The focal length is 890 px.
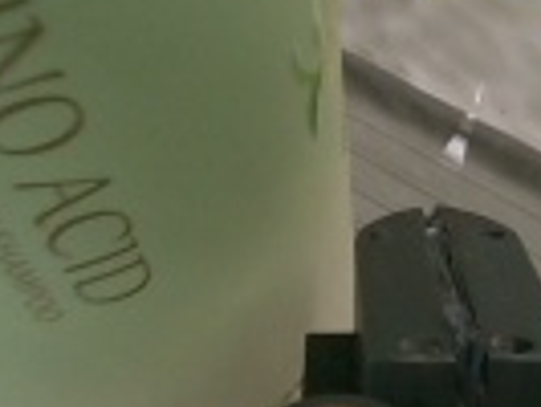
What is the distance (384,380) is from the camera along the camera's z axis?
0.080 metres

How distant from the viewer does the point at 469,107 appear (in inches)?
9.74

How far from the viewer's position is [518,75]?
22.6 cm

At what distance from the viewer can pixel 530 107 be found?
232 mm
